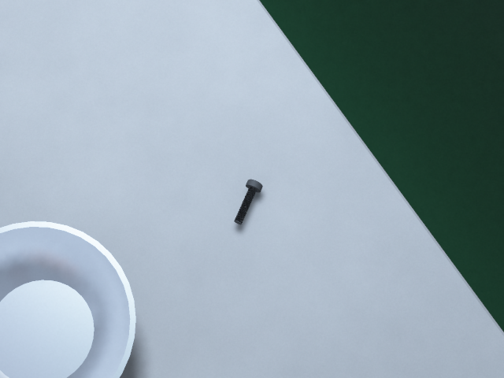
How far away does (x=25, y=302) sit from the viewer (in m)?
0.490

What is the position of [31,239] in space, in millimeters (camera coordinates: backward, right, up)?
(-482, -120, -27)

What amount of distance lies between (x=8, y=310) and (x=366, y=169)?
0.220 meters

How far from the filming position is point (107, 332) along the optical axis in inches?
18.89

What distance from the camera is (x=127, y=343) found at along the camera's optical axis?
0.456m

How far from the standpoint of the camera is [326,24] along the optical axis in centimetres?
95.5

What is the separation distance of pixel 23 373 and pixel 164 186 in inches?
5.15

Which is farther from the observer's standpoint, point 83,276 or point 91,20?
point 91,20

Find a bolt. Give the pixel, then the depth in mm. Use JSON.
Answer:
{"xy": [248, 199], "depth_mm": 506}

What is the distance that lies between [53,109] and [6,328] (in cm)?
13.4

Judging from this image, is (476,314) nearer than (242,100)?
Yes

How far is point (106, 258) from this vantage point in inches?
18.52

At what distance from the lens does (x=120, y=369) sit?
45.2cm

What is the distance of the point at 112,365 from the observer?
0.464 m

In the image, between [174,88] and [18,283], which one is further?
[174,88]

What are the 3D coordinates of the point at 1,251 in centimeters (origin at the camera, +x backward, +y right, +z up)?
(-48.3, -13.7, -3.4)

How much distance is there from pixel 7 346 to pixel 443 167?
529 mm

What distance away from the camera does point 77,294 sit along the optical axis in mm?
492
